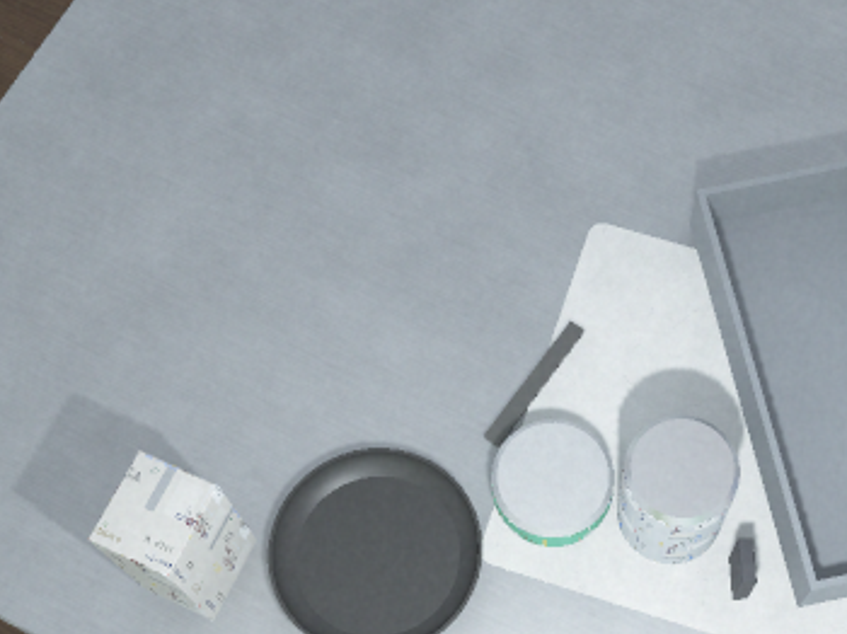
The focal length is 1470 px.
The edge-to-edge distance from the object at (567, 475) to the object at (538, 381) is 0.8 centimetres.
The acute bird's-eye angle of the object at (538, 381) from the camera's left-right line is 53°.
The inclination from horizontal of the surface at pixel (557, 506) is 0°.
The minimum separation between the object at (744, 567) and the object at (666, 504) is 1.4 centimetres.
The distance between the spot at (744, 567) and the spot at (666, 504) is 8.3 centimetres.
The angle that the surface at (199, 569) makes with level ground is 90°.
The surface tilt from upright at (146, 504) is 90°.
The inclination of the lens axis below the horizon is 66°.
